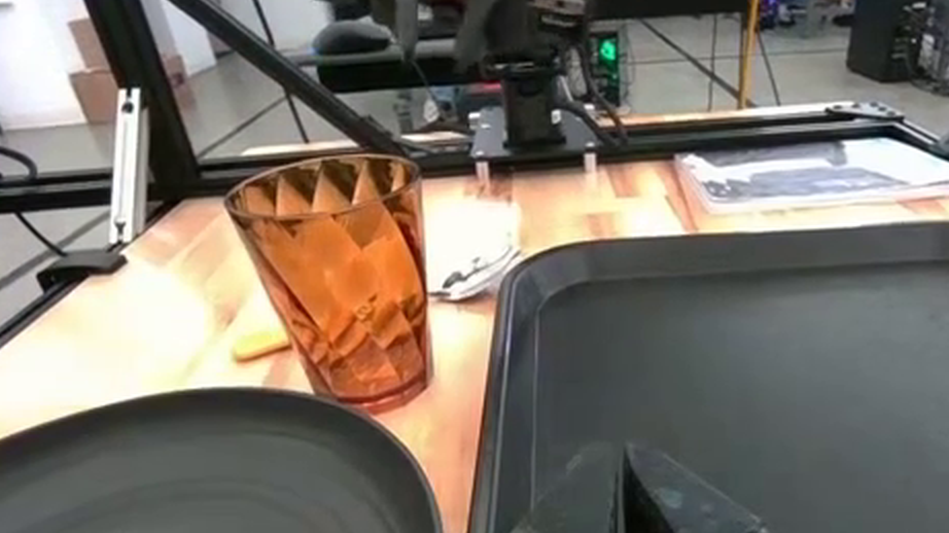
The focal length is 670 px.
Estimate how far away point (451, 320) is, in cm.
42.3
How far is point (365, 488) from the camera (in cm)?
26.5
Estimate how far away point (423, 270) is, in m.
0.338
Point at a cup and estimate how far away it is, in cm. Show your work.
Position in the image: (326, 215)
Edges: (263, 288), (425, 277)
Size in the image = √((425 - 263)² + (288 - 277)²) = 162 px
Real size ≈ 7.5 cm
Depth = focal length × real size / size in the image = 670 × 7.5 / 162 = 31.0 cm
